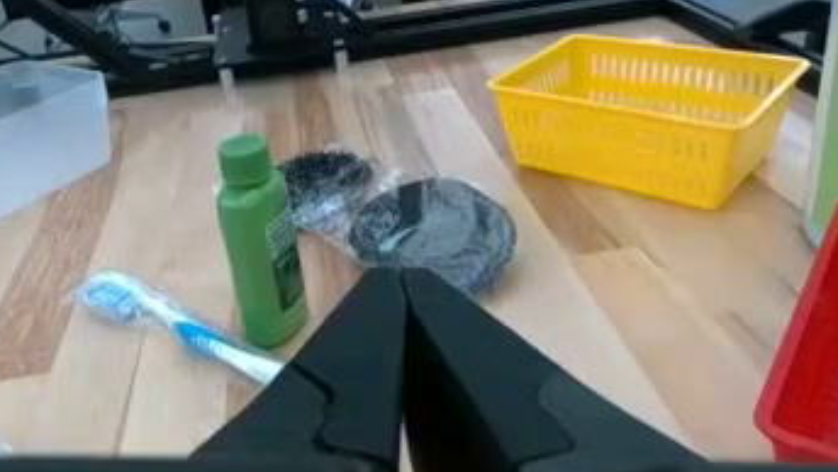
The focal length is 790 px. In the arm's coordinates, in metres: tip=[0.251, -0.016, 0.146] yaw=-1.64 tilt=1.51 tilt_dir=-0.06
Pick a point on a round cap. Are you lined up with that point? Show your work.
Round cap: pixel (244, 149)
Spot straight below the gripper: below the image
Offset right in the image ~ -0.055 m
Offset up in the image ~ 0.225 m
Image right, in the arm's axes = (cos(yaw), sin(yaw)) = (cos(-1.64), sin(-1.64)) = (-0.069, -0.998)
Image up, in the arm's axes = (-sin(yaw), cos(yaw)) = (0.998, -0.069)
Move = offset right * image right + offset up * image up = -0.055 * (-0.069, -0.998) + 0.225 * (0.998, -0.069) = (0.228, 0.039) m
Goal = tip + move = (0.251, -0.016) + (0.228, 0.039) = (0.479, 0.023) m
Length of the move = sqrt(0.228**2 + 0.039**2) = 0.231 m
Lined up (within 0.02 m)? 0.231 >= 0.02, so no
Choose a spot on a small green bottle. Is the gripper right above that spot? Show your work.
Small green bottle: pixel (252, 205)
Spot straight below the gripper: below the image
Offset right in the image ~ -0.054 m
Offset up in the image ~ 0.216 m
Image right, in the arm's axes = (cos(yaw), sin(yaw)) = (cos(-1.64), sin(-1.64)) = (-0.069, -0.998)
Image up, in the arm's axes = (-sin(yaw), cos(yaw)) = (0.998, -0.069)
Move = offset right * image right + offset up * image up = -0.054 * (-0.069, -0.998) + 0.216 * (0.998, -0.069) = (0.219, 0.039) m
Goal = tip + move = (0.251, -0.016) + (0.219, 0.039) = (0.470, 0.023) m
Length of the move = sqrt(0.219**2 + 0.039**2) = 0.222 m
Lined up (within 0.02 m)? 0.222 >= 0.02, so no
